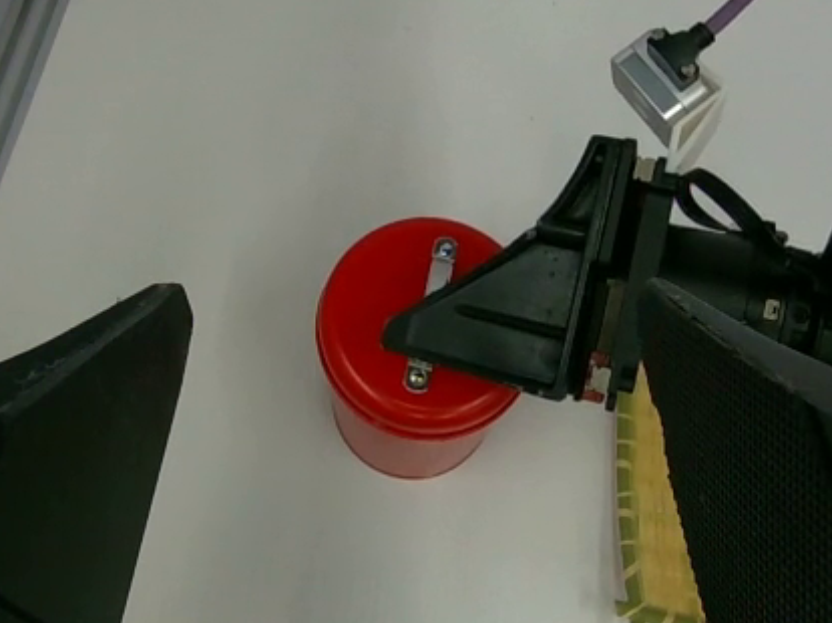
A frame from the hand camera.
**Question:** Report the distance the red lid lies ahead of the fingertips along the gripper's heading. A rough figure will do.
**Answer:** 6 inches

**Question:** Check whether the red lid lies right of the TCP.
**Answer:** no

